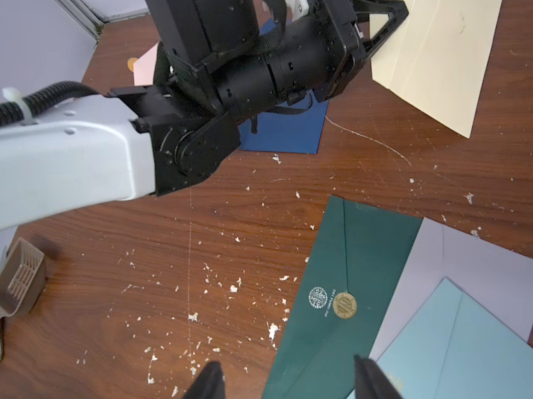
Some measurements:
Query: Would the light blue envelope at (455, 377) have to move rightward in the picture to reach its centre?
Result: no
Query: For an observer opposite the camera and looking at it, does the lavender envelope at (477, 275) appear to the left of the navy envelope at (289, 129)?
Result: yes
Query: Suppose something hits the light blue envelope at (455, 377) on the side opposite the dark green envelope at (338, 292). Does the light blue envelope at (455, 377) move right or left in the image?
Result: left
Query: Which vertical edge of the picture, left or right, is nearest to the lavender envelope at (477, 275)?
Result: right
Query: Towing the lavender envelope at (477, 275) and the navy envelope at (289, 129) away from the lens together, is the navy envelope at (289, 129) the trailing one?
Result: no
